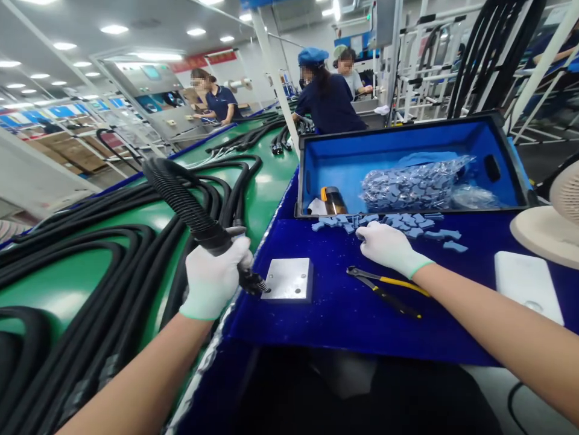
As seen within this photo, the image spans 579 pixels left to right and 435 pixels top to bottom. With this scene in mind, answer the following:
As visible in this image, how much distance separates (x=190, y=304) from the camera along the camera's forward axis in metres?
0.284

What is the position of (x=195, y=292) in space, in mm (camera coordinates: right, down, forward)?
(-127, 136, 284)

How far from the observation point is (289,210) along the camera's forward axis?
69.8 centimetres

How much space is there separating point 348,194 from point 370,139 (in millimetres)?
282

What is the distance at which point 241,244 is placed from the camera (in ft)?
1.012

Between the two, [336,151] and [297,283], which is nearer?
[297,283]

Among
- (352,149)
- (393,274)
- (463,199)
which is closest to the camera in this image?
(393,274)

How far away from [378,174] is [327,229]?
0.950ft

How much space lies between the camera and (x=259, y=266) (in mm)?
496

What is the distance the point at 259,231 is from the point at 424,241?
0.525 m

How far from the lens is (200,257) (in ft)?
0.987

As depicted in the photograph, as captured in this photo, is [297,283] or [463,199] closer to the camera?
[297,283]

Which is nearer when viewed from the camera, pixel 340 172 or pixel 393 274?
pixel 393 274

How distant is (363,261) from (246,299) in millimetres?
285

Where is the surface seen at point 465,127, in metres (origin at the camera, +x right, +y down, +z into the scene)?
(0.598, -0.406, 0.563)

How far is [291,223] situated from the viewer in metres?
0.597

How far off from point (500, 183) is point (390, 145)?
0.391 meters

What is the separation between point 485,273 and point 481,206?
325 mm

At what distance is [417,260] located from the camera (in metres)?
0.315

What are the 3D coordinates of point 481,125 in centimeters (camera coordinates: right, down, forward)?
(62.3, -39.9, 53.0)

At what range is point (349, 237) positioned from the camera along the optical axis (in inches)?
19.20

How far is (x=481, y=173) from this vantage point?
0.563 meters

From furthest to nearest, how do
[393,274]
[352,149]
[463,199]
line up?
[352,149]
[463,199]
[393,274]
